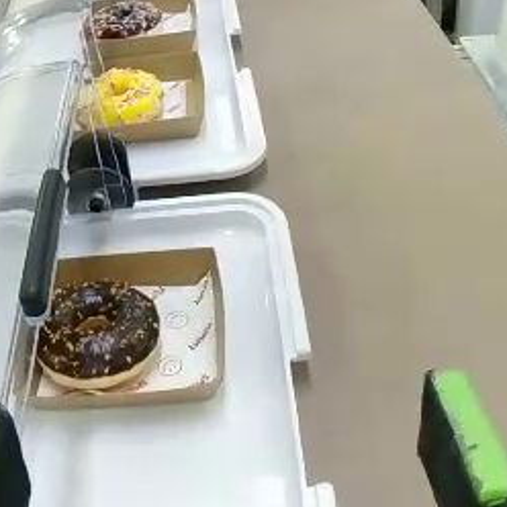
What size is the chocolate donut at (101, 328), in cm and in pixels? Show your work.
Physical span ~ 8.4 cm
Edges: (39, 335), (158, 335)
Apparent span = 158 - 39 = 119 px
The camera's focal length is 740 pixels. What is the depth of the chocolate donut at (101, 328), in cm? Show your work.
Depth = focal length * physical span / apparent span = 740 * 8.4 / 119 = 52.2 cm
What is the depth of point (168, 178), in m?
0.65
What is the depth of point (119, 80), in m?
0.77
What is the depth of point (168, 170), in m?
0.66
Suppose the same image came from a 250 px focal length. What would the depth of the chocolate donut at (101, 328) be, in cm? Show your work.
Depth = focal length * physical span / apparent span = 250 * 8.4 / 119 = 17.6 cm
